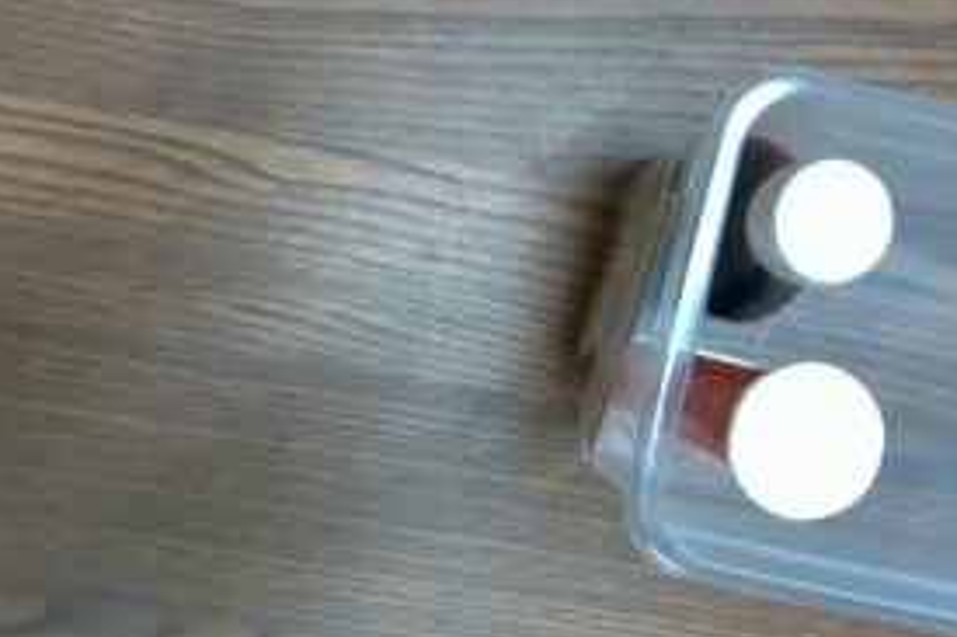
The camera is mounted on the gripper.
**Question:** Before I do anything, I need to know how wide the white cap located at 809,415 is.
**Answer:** Roughly 3 centimetres

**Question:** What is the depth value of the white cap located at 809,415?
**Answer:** Roughly 25 centimetres

